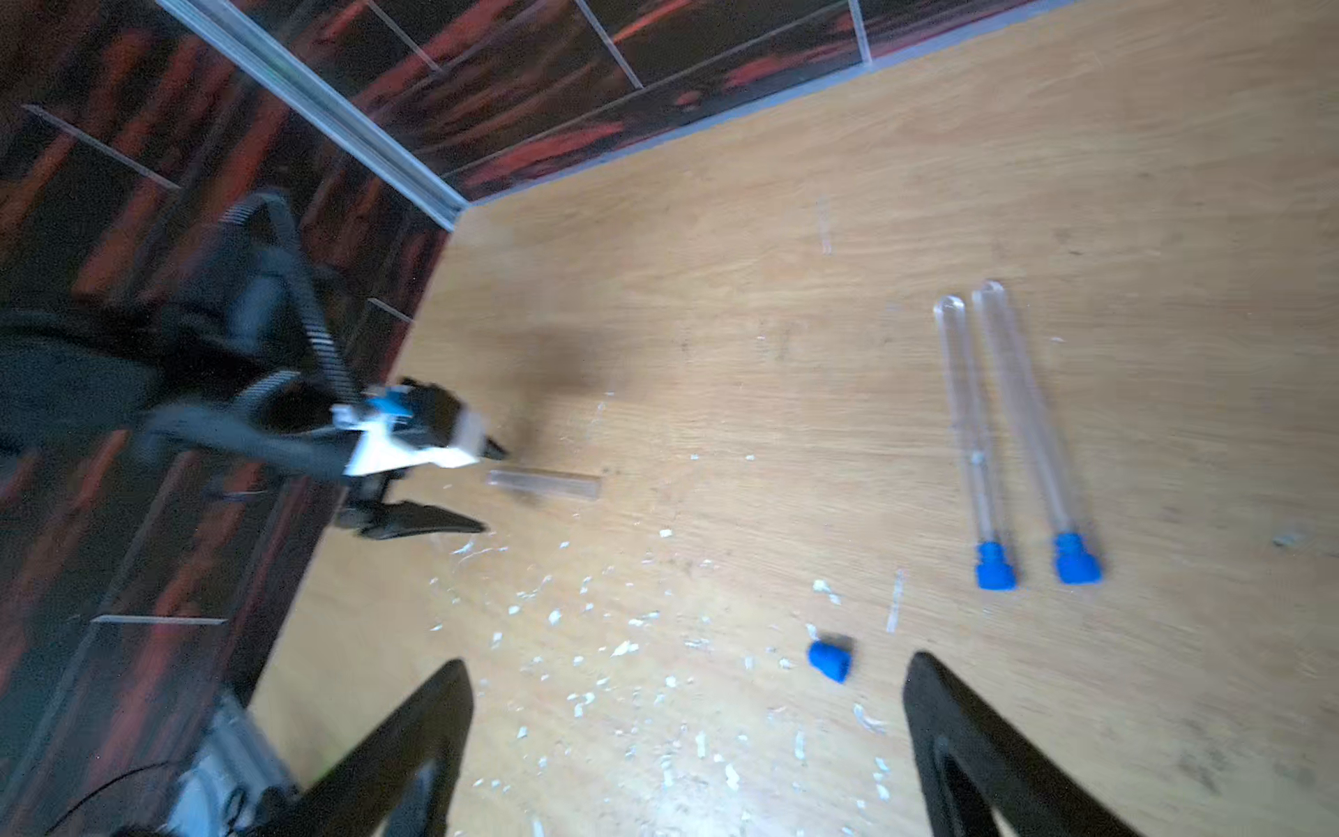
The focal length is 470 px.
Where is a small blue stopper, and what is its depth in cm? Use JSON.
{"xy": [992, 570], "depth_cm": 22.9}
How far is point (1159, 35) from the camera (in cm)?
28.1
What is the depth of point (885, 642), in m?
0.249
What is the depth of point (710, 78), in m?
0.478
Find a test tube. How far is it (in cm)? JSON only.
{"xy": [950, 312], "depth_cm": 29.0}
